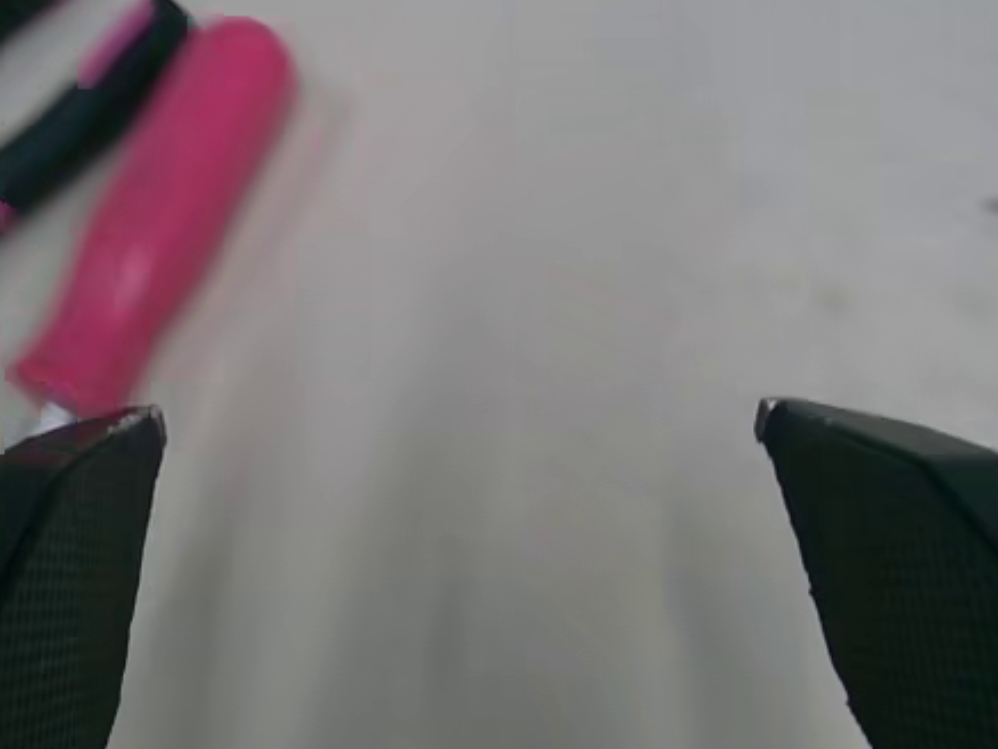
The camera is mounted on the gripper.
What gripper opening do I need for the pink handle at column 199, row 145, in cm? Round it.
around 2 cm
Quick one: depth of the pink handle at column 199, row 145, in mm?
around 160 mm
